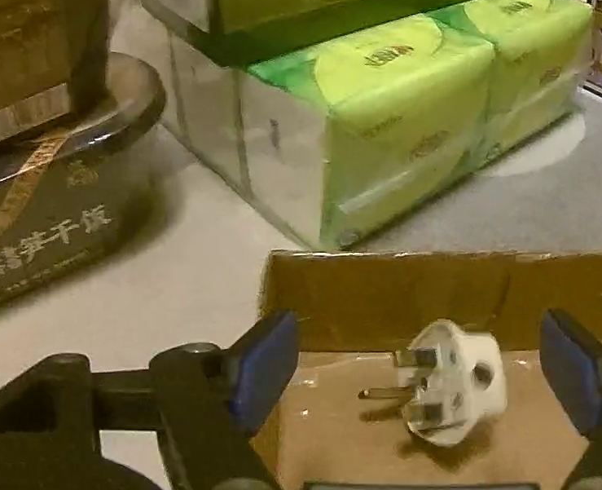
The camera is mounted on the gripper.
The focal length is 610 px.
What depth does the camera see the shallow cardboard tray at [355, 287] at (metres)? Answer: about 0.254 m
How far is the surface at [404, 256] from where the picture was taken (metres)? Answer: about 0.243 m
what depth is the surface at [507, 174] at
Measure in metres. Answer: about 0.389 m
What is the depth value of the tissue pack at [388, 120] (metres)? Answer: about 0.295 m
Along the viewing direction, how far away is the surface at [570, 3] (metres)? Answer: about 0.386 m
The surface at [190, 175] or the surface at [102, 286]: which one is farther away from the camera? Answer: the surface at [190, 175]
How far back from the lens is the surface at [518, 470] (metres)? Answer: about 0.233 m
Quick check: how far is the tissue pack at [388, 120] from the surface at [102, 286] (metres)? Answer: about 0.180 m
